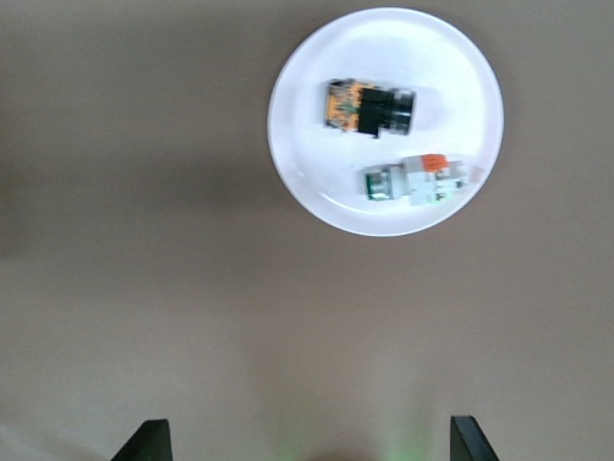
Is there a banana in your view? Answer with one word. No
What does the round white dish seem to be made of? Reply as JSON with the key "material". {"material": "plastic or ceramic"}
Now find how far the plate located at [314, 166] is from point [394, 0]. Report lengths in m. Roughly 0.143 meters.
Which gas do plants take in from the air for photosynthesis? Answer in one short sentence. Plants take in carbon dioxide for photosynthesis.
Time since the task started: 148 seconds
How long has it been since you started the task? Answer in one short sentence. It has been 148 seconds since the task started.
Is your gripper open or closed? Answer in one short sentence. My gripper is open.
